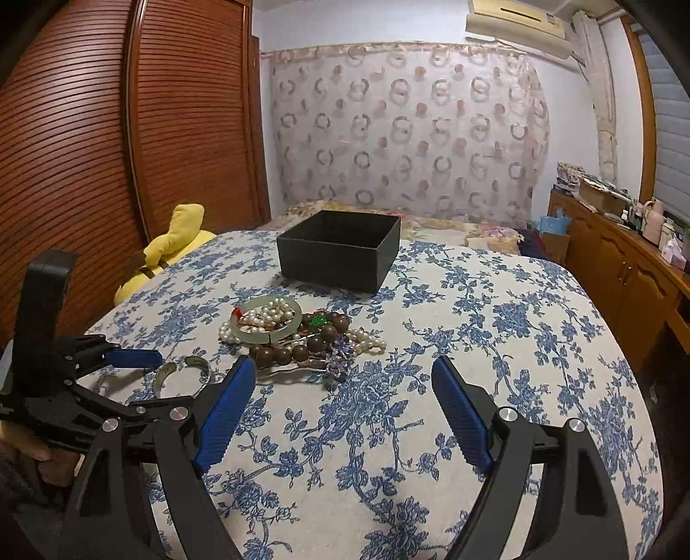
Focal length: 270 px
Find which of the cuff at (186, 371) and the bed at (410, 224) lies farther from the camera.
the bed
Need depth of the spot at pixel (211, 428) from the camera.
about 6.8 centimeters
Can you tell if the spot at pixel (441, 352) is more than 12 centimeters away from the camera? (Y/N)
Y
camera to the spot at pixel (223, 421) distance pls
about 7.7 centimeters
Taking depth into account, what's the distance between the bed at (410, 224) and the cuff at (186, 371)?
about 128.1 centimeters
Say the depth of the spot at pixel (345, 280).
about 30.5 centimeters
